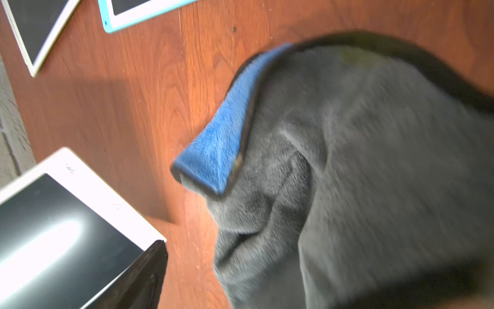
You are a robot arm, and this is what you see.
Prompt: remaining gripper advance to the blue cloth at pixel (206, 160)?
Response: I'd say 7.4 centimeters.

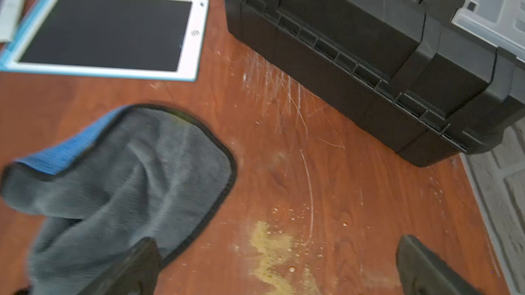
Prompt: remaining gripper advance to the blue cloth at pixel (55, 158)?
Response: I'd say 16.1 centimeters.

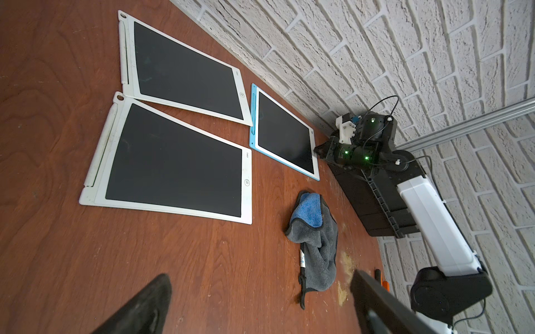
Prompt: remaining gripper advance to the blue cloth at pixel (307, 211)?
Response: I'd say 29.8 centimeters.

